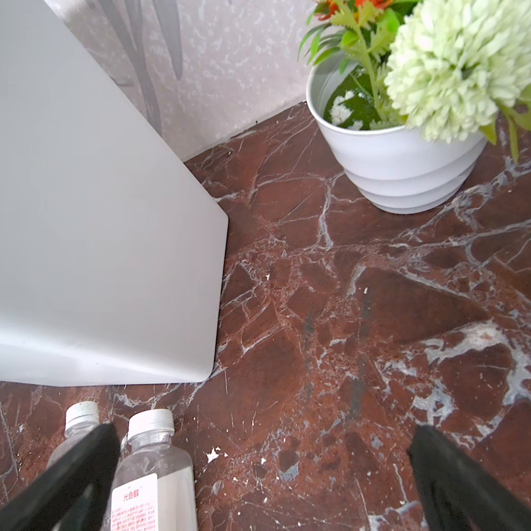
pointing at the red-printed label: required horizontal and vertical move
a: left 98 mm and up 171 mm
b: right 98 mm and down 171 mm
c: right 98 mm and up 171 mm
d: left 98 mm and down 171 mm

d: left 98 mm and down 171 mm

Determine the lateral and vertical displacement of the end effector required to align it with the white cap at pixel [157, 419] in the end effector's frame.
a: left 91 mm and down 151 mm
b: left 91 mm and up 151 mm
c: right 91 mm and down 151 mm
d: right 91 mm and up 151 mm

a: left 91 mm and down 151 mm

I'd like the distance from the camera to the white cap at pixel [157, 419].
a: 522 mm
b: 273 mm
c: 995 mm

b: 273 mm

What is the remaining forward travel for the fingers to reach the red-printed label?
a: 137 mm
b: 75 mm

b: 75 mm

